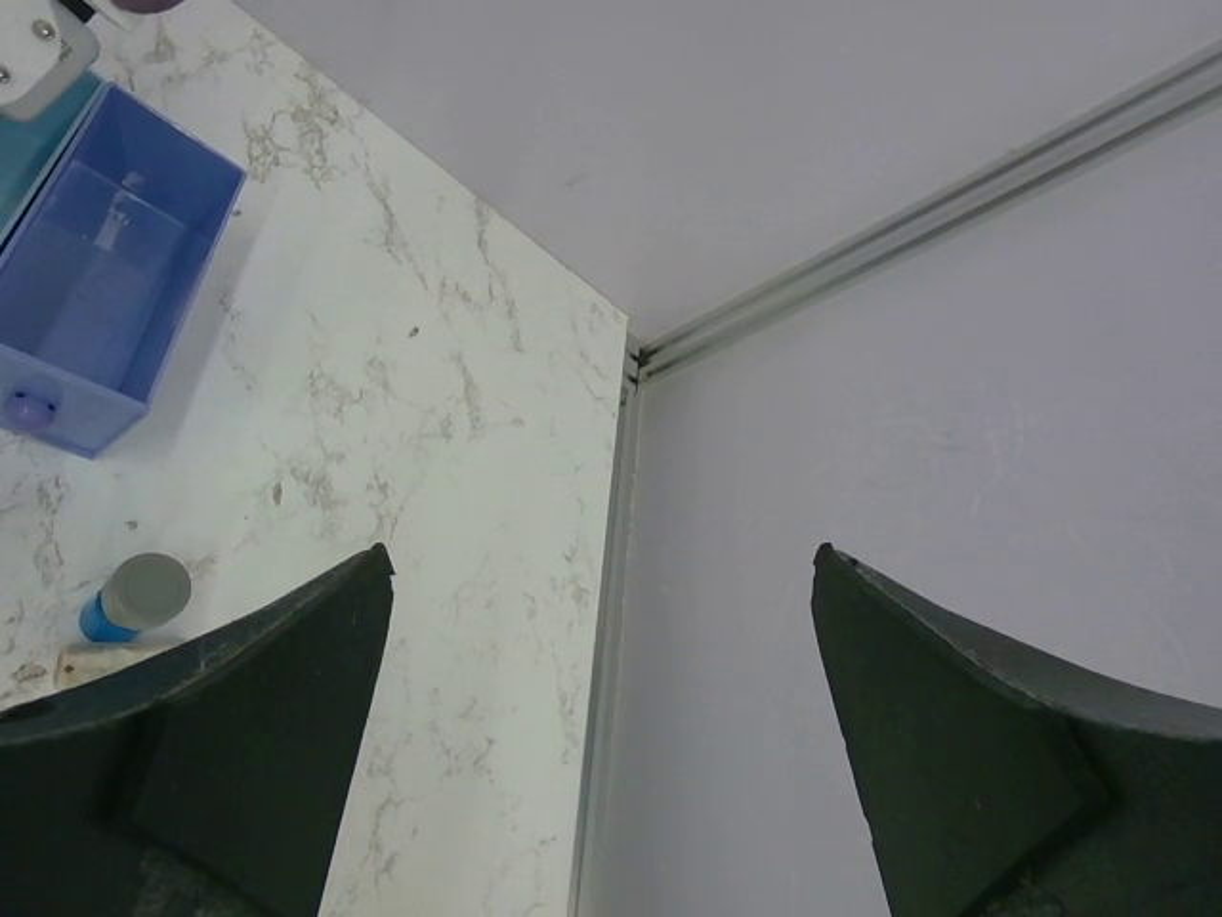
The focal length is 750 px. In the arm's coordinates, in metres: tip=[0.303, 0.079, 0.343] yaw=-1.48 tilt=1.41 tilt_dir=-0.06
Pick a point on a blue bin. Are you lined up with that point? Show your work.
Blue bin: at (104, 262)
Spot straight below the gripper: (120, 734)
Gap right in the image ~ -0.076 m
Gap up in the image ~ 0.243 m
Image right, in the arm's axes = (cos(yaw), sin(yaw)) = (cos(-1.48), sin(-1.48)) = (0.091, -0.996)
Image up, in the arm's axes = (-sin(yaw), cos(yaw)) = (0.996, 0.091)
Move = gap right * image right + gap up * image up = -0.076 * (0.091, -0.996) + 0.243 * (0.996, 0.091) = (0.235, 0.098) m
Target = tip + move = (0.303, 0.079) + (0.235, 0.098) = (0.538, 0.177) m
Distance to move = sqrt(0.235**2 + 0.098**2) = 0.255 m
Lined up (within 0.02 m)? 0.255 >= 0.02, so no
